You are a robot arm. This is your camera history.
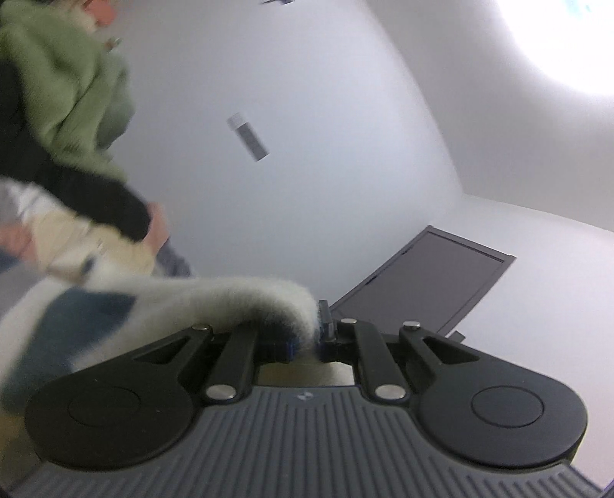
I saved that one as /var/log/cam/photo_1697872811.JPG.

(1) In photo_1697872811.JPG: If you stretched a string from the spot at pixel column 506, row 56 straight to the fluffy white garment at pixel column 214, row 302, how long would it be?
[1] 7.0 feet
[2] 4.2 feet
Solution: 1
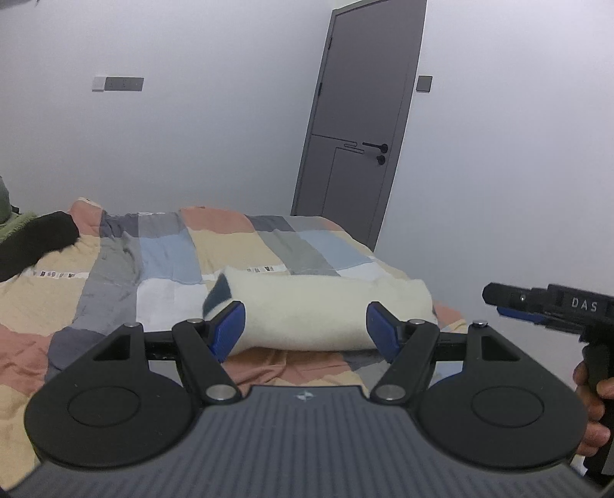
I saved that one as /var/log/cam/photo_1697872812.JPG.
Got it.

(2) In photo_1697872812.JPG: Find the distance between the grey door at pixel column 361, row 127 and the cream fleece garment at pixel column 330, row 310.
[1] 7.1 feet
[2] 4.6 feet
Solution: 2
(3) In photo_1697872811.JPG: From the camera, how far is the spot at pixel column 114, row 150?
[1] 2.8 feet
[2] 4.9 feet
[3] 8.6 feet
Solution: 2
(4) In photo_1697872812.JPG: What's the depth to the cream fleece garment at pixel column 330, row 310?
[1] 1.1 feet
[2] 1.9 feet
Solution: 2
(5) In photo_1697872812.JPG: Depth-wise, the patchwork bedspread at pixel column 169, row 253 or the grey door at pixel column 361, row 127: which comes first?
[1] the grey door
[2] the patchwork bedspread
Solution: 2
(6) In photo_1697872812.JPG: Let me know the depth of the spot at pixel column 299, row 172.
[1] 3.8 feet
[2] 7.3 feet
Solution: 2
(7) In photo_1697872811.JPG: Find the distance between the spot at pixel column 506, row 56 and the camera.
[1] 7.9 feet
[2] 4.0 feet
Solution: 2
